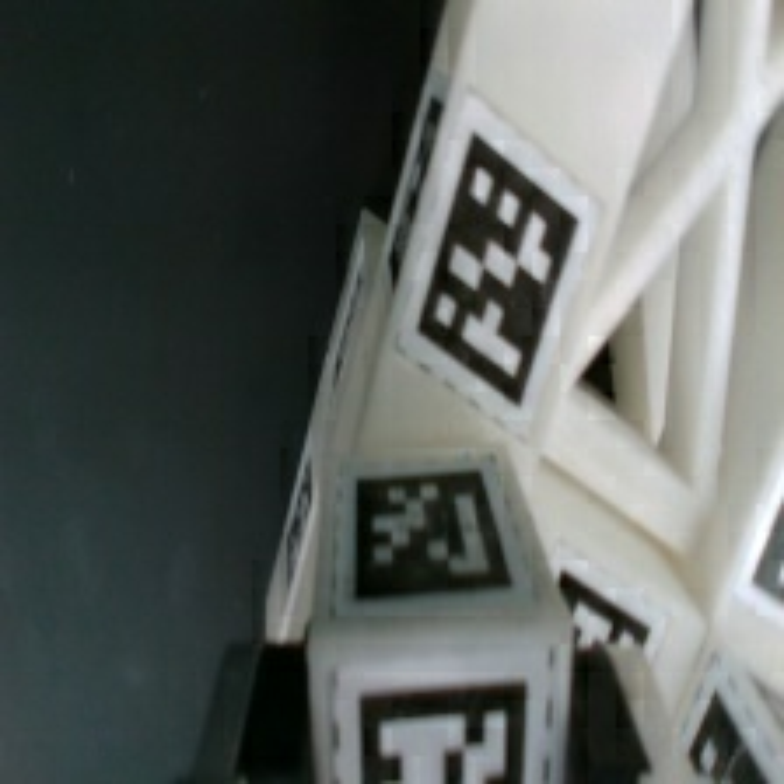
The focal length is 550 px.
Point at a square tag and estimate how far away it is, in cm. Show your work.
Pixel: (498, 250)
Endpoints: (414, 237), (571, 288)
Span in the image = sqrt((571 - 414)^2 + (288 - 237)^2) = 165 px
Physical span ≈ 2.8 cm
Depth = focal length * physical span / span in the image = 550 * 2.8 / 165 = 9.3 cm
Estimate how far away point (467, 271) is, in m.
0.096
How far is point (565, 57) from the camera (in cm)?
9.0
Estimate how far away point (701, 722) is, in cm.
11.4
